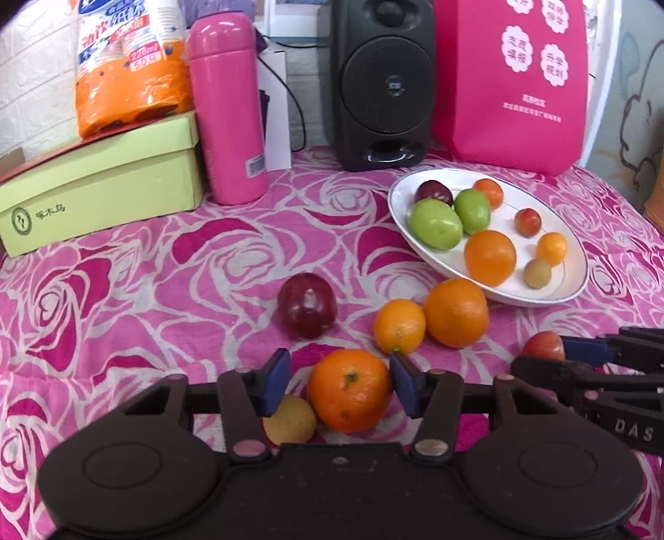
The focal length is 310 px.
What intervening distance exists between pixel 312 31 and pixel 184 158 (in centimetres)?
25.6

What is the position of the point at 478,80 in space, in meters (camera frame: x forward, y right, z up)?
(0.296, 0.172, 0.255)

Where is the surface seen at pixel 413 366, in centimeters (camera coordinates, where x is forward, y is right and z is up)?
(12.1, 3.0, -3.4)

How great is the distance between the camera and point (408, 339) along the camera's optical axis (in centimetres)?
16.7

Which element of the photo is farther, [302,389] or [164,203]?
[164,203]

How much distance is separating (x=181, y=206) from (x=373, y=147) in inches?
8.76

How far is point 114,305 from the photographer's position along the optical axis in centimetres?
18.1

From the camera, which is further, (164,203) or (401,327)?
(164,203)

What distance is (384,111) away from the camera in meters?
0.297

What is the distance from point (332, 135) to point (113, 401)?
33.4cm

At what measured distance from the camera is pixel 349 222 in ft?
0.888

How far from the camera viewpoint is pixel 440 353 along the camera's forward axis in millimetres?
181

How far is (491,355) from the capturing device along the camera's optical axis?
18.1 centimetres

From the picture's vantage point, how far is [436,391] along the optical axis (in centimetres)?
8.8

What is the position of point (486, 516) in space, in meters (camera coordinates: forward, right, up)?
(0.039, 0.026, -0.041)

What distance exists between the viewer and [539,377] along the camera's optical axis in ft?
0.457

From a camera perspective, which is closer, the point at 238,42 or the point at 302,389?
the point at 302,389

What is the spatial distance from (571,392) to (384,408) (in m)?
0.096

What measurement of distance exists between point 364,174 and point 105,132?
11.75 inches

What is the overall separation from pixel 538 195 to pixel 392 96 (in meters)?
0.237

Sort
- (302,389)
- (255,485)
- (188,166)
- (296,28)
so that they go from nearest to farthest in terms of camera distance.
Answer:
(255,485)
(302,389)
(188,166)
(296,28)

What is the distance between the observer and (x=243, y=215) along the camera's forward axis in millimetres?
269

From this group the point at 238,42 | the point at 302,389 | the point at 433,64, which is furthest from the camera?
the point at 433,64
